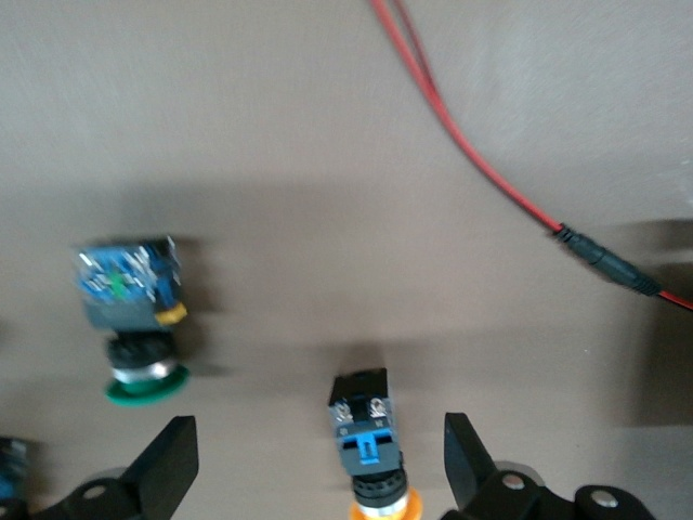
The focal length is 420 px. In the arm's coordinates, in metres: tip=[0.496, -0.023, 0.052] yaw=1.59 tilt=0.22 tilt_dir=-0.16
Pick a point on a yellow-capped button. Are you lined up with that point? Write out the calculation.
Yellow-capped button: pixel (368, 447)
Spot straight below the gripper: (335, 344)
Gap right in the picture ~ 0.017 m
Gap up in the picture ~ -0.038 m
Picture right, in the arm's axes = (cos(yaw), sin(yaw)) = (cos(1.59), sin(1.59)) = (-0.019, 1.000)
Picture up, in the arm's axes = (-sin(yaw), cos(yaw)) = (-1.000, -0.019)
Move = gap right * picture right + gap up * picture up = 0.017 * (-0.019, 1.000) + (-0.038) * (-1.000, -0.019) = (0.038, 0.018) m
New position = tip + move = (0.496, -0.023) + (0.038, 0.018) = (0.534, -0.005) m
Length of the move = sqrt(0.038**2 + 0.018**2) = 0.042 m
Lined up (within 0.02 m)? 0.042 >= 0.02, so no
